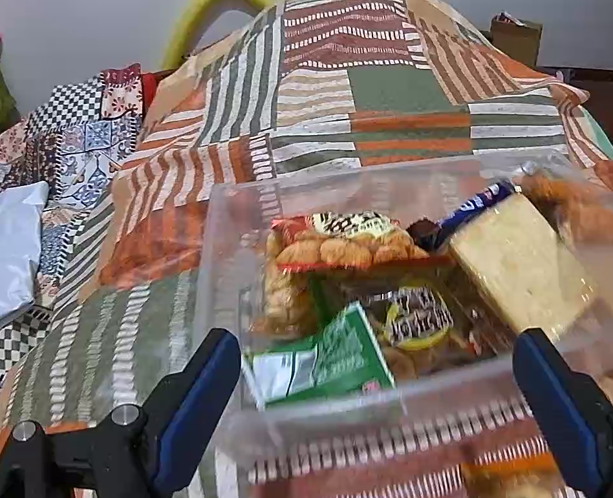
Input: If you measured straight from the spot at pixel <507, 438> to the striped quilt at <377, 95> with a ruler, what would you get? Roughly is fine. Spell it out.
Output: thirty-six centimetres
